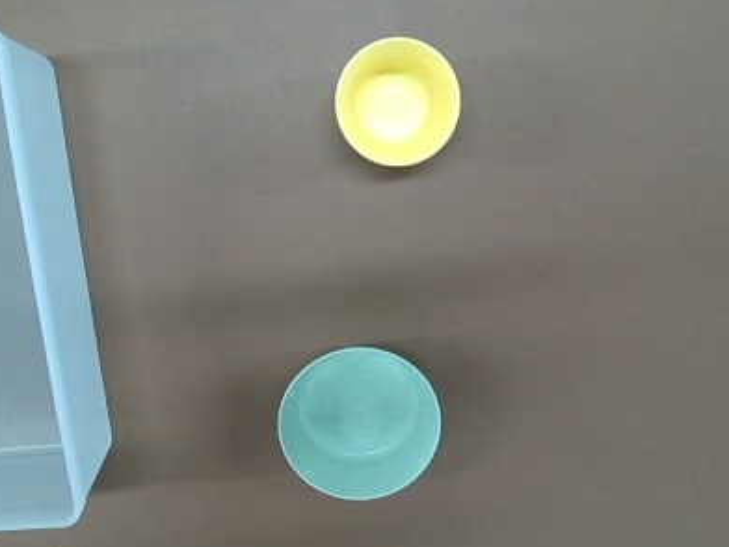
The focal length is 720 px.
[request] So how far away from us is the point at (341, 497) in this picture?
a. 28.3 cm b. 55.2 cm
[reply] b
[request] What distance is the point at (116, 73) from the camera at?
a. 50.9 cm b. 25.1 cm
[reply] a
[request] the depth at the point at (60, 492)?
a. 30.5 cm b. 50.2 cm
[reply] b
[request] How far back from the lens is the point at (666, 21)?
a. 93.6 cm b. 51.7 cm
[reply] b
[request] What is the depth value of the point at (703, 408)?
a. 104.7 cm b. 58.3 cm c. 188.2 cm d. 338.3 cm
[reply] b
